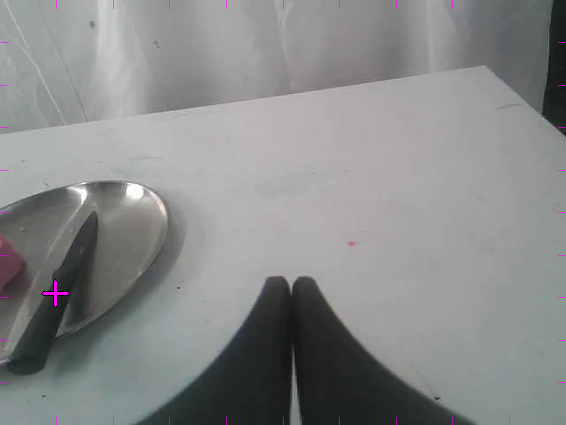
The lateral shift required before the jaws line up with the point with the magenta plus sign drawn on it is nineteen centimetres left.
